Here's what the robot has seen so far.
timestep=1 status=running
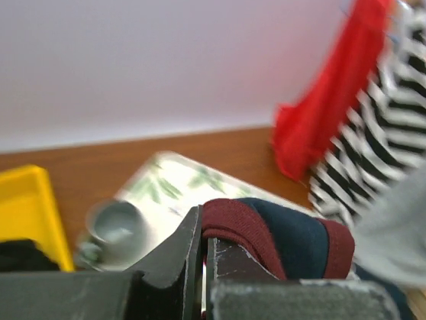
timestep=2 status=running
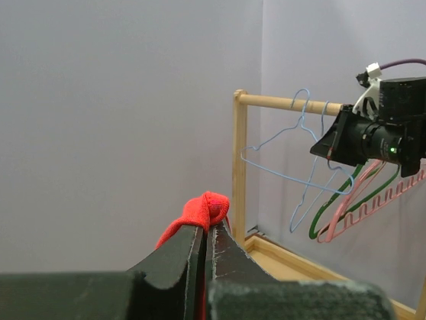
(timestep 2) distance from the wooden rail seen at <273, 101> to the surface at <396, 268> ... 24.4 inches
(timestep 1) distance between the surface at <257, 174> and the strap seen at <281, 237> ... 23.4 inches
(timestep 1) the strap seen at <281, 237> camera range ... 4.7 inches
